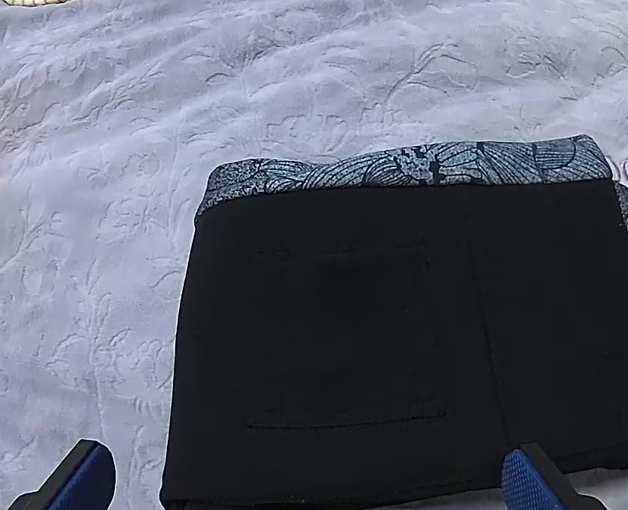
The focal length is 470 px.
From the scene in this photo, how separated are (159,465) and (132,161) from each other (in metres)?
0.234

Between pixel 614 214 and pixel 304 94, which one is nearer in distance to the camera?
pixel 614 214

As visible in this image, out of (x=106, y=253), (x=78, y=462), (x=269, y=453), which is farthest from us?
(x=106, y=253)

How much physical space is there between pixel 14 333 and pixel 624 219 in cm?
42.6

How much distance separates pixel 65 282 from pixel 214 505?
206mm

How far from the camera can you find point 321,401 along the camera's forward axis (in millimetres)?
217

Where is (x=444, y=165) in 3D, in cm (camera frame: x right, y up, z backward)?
(7.5, 5.2, -26.0)

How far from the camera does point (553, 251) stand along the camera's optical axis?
235 mm

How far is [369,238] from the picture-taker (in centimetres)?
25.6

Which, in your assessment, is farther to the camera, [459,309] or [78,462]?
[459,309]

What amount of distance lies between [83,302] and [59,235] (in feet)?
0.224

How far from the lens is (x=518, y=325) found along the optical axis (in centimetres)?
21.9

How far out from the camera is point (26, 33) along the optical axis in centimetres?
41.5

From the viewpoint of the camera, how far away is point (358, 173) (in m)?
0.270

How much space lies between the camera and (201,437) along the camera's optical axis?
21.6 cm

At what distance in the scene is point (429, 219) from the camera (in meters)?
0.255

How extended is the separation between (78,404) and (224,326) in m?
0.129

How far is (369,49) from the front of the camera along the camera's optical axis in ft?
1.151

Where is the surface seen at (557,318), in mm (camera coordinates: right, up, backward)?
(126, -30, -218)

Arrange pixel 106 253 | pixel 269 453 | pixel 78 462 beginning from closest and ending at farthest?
pixel 78 462 → pixel 269 453 → pixel 106 253

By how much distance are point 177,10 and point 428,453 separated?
43.6 cm

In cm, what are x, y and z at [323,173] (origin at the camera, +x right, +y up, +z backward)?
(0.6, 4.9, -27.5)

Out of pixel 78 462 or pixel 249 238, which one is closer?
pixel 78 462
